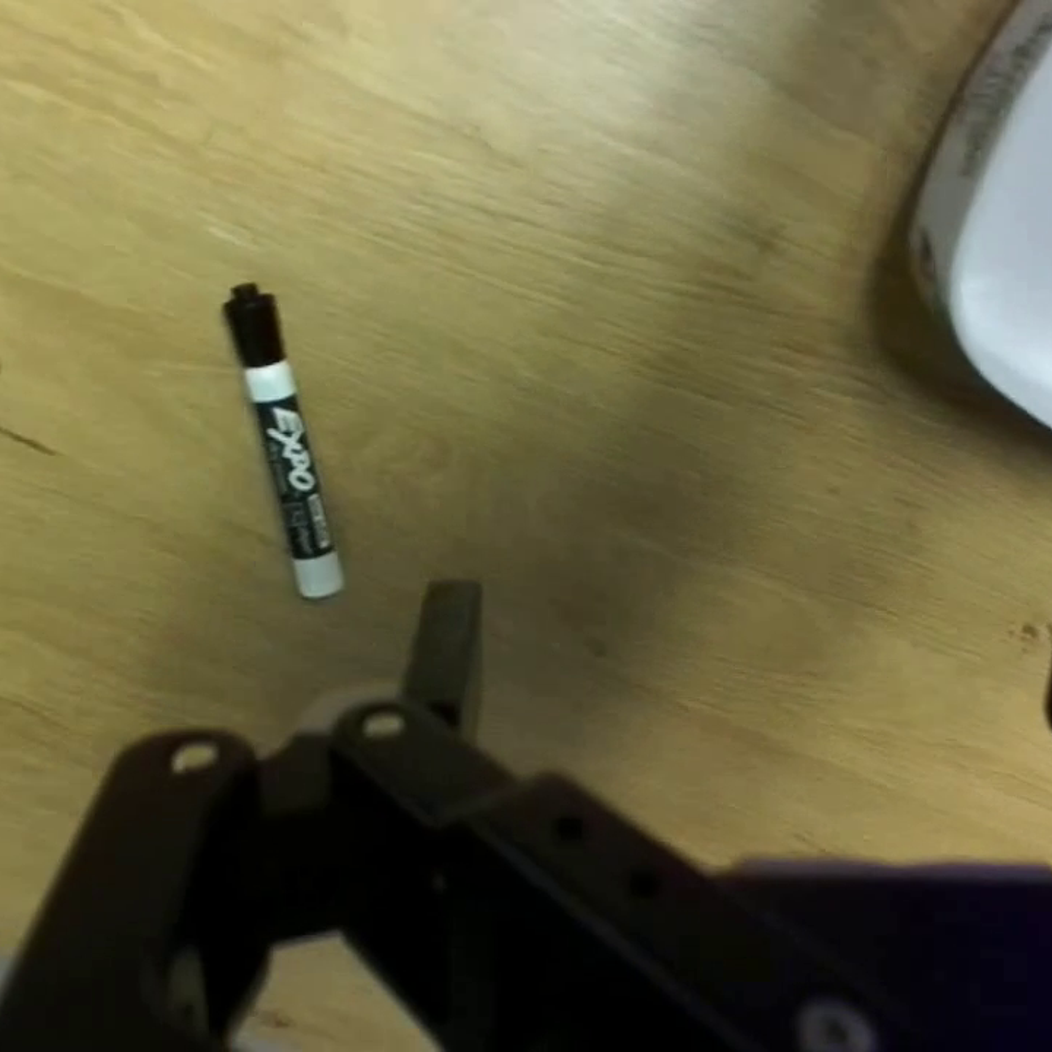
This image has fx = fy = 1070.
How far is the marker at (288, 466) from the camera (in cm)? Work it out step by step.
Real span ≈ 12.3 cm
Endpoints: (243, 286), (322, 597)
Apparent span = sqrt((322 - 243)^2 + (597 - 286)^2) = 321 px
Distance = focal length * real span / apparent span = 1070 * 12.3 / 321 = 41.0 cm
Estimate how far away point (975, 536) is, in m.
0.432
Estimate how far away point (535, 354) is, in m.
0.399
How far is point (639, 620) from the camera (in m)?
0.444
